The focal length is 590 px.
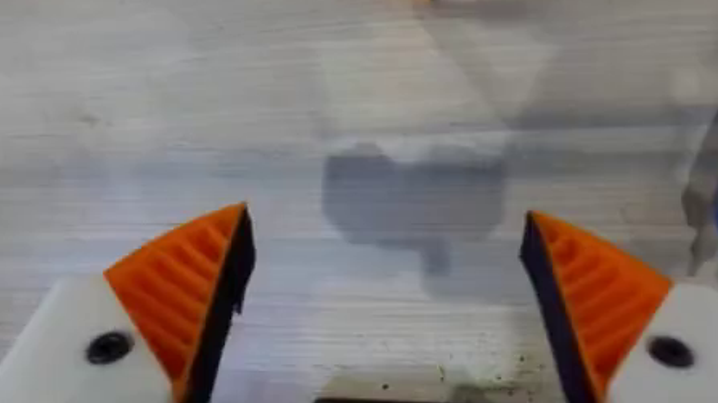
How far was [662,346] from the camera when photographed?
11.6 centimetres

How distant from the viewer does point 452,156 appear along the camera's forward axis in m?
0.311

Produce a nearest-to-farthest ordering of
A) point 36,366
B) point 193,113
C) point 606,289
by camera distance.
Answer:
point 36,366, point 606,289, point 193,113

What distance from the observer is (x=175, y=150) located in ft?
1.113

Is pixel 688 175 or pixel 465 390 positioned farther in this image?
pixel 465 390

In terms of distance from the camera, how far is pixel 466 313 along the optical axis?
0.333 metres

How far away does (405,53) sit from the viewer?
0.987 ft

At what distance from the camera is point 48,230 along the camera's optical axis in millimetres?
369

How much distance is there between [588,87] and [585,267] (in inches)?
6.74

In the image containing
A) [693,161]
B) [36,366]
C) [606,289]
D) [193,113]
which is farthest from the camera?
[193,113]

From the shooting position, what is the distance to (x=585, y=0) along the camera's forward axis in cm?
27.8

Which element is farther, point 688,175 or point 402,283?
point 402,283

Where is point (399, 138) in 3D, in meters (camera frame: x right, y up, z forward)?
(0.022, 0.034, 0.313)

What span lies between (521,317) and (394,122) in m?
0.130

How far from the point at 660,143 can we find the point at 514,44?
8.9 centimetres

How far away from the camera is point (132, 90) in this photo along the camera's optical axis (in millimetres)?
334

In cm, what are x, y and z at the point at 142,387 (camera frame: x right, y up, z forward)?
(-4.0, -3.4, 11.1)

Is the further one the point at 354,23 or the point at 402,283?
the point at 402,283

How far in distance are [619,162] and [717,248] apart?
6.8cm

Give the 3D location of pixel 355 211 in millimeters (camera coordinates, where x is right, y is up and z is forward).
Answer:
(-2, -5, 329)

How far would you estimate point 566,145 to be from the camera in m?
0.298

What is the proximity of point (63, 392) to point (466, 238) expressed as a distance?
0.241 m

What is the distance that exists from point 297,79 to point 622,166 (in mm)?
175
